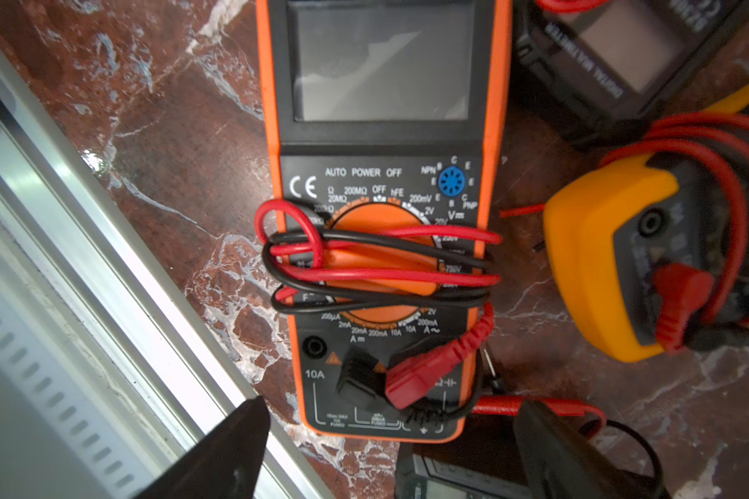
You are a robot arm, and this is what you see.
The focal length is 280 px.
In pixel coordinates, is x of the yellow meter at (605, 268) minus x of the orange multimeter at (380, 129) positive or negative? positive
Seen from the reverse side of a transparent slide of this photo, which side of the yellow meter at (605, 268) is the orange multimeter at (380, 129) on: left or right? right
